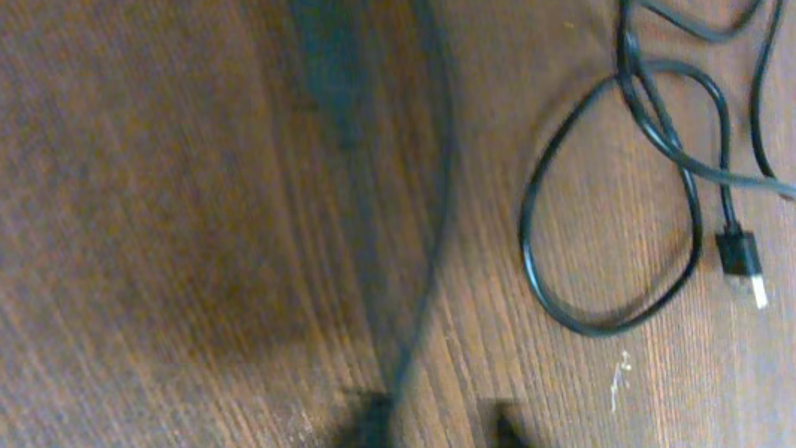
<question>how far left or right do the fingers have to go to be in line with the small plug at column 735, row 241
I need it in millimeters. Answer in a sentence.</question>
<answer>For the fingers to line up with the small plug at column 735, row 241, the hand should shift 113 mm to the right.</answer>
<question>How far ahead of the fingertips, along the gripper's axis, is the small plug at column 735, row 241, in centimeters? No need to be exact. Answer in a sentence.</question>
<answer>Along where the gripper points, the separation between its tips and the small plug at column 735, row 241 is 10 cm.</answer>
